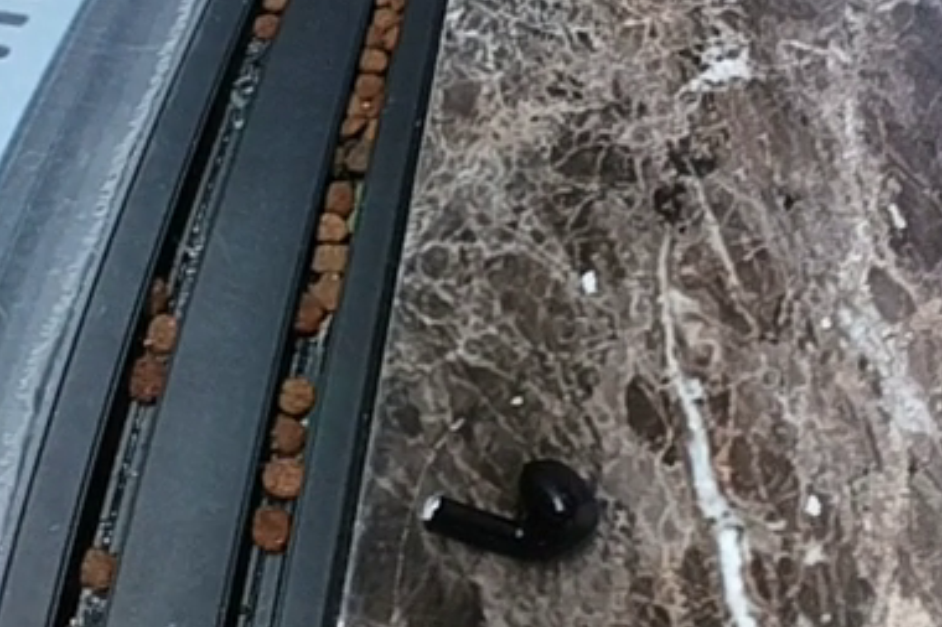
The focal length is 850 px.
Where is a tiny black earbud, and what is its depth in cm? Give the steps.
Pixel: (561, 511)
Edge pixels: (458, 540), (594, 492)
Size in pixels = sqrt((594 - 458)**2 + (540 - 492)**2) = 144 px
Physical size ~ 2.6 cm
Depth = focal length * physical size / size in pixels = 850 * 2.6 / 144 = 15.3 cm
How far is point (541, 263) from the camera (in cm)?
18.5
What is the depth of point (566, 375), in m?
0.173
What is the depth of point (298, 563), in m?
0.145
